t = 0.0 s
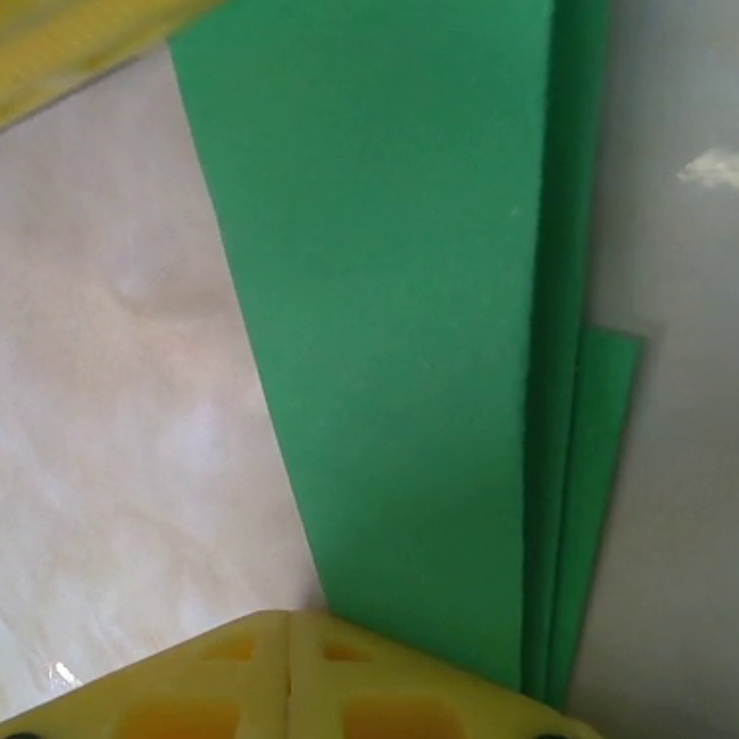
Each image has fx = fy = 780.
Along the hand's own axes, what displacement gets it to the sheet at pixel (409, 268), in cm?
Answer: 1.1 right, 4.8 up, 0.1 forward
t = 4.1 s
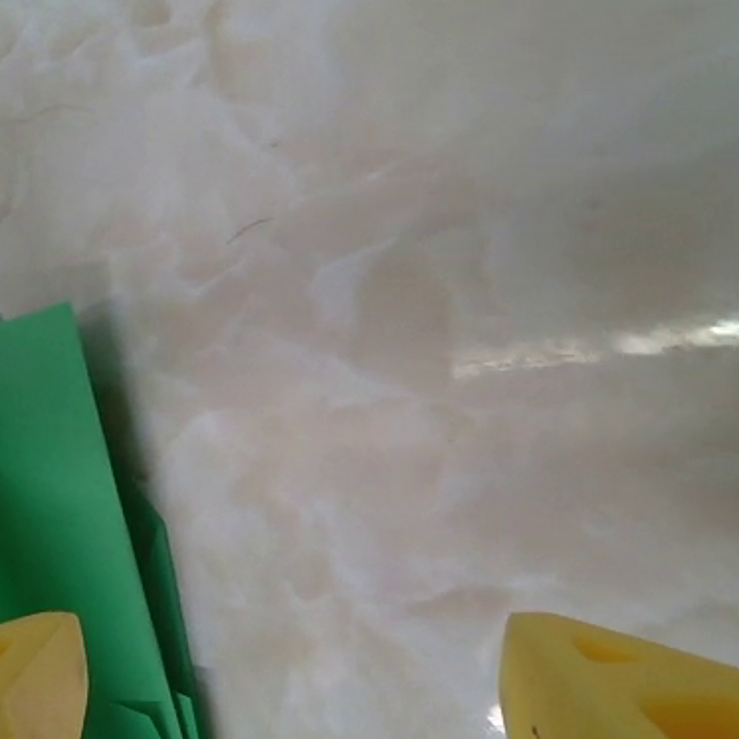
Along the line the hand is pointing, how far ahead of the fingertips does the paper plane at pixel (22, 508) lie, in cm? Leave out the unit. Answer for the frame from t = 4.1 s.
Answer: 9.6
